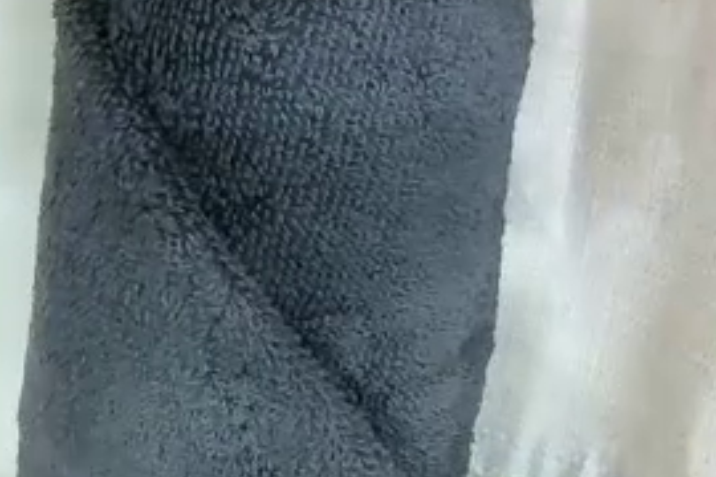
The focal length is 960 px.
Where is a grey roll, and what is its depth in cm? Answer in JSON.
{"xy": [253, 369], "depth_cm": 14.9}
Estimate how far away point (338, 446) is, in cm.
15.6
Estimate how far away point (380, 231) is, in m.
0.15
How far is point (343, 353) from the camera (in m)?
0.15
